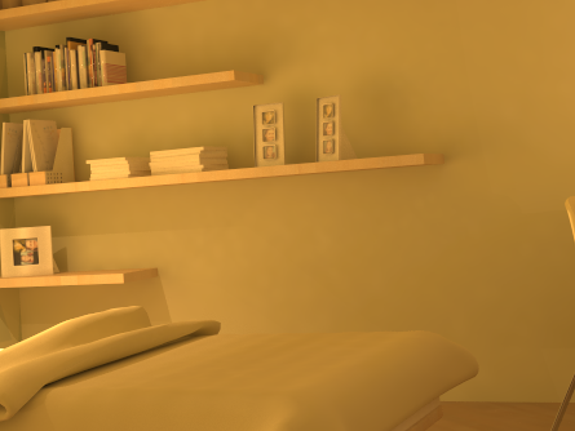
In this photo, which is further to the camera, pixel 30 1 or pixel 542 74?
pixel 30 1

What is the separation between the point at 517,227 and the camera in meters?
4.51

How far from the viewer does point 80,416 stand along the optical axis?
2.68 m

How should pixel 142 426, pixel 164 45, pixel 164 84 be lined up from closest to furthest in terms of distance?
1. pixel 142 426
2. pixel 164 84
3. pixel 164 45

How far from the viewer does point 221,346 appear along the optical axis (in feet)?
11.2

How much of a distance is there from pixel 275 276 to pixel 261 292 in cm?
10

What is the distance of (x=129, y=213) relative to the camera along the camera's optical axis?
516 centimetres

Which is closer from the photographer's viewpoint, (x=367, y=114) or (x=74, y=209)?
(x=367, y=114)

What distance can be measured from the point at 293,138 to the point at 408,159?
2.18ft

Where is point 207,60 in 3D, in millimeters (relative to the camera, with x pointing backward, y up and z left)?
(-4984, 683, 351)

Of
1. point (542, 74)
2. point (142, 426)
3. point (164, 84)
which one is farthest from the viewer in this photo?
point (164, 84)

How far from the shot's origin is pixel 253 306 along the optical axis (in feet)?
16.2

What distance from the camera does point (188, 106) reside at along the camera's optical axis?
5.03 m

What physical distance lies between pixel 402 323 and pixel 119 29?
1.83 meters

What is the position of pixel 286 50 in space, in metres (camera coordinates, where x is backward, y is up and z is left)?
(-4.84, 0.70, 0.00)

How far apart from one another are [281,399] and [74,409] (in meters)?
0.51

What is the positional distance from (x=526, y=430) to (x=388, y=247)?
3.26ft

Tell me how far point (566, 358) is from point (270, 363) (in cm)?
183

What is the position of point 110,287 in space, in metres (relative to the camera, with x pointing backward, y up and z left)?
(-5.22, -0.32, 0.80)

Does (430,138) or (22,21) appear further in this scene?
(22,21)

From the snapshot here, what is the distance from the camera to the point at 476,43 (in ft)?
14.9

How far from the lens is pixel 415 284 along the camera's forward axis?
4.68 metres

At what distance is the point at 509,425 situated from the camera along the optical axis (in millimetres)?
4132
